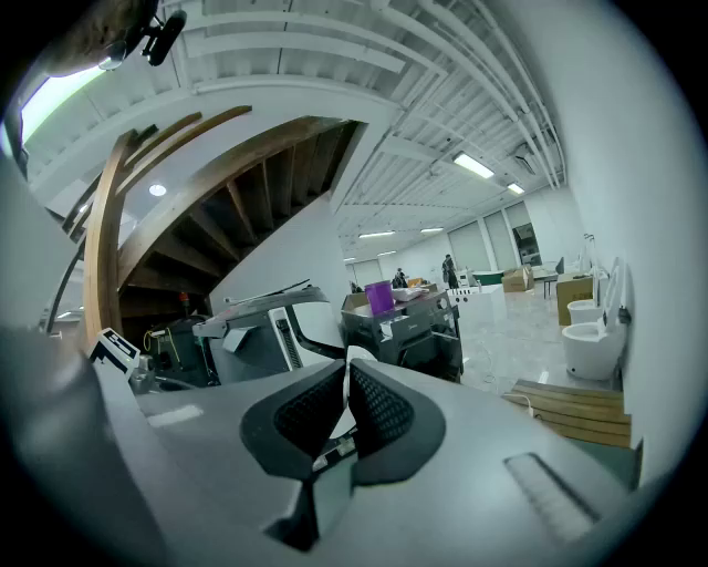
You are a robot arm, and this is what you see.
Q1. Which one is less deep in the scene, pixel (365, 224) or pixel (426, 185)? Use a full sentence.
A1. Between pixel (365, 224) and pixel (426, 185), the one more in the foreground is pixel (426, 185).

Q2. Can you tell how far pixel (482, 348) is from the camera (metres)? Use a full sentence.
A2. The z-distance from the camera to pixel (482, 348) is 1.95 m.

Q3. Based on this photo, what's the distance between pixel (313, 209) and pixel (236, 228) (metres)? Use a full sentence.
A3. Measured in 3D, the distance from pixel (313, 209) to pixel (236, 228) is 1.18 m.

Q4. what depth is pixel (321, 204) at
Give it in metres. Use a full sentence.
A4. Pixel (321, 204) sits 2.30 m from the camera.

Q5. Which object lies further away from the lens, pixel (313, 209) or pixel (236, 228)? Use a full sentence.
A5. In this photo, of pixel (313, 209) and pixel (236, 228), the more distant one is pixel (313, 209).

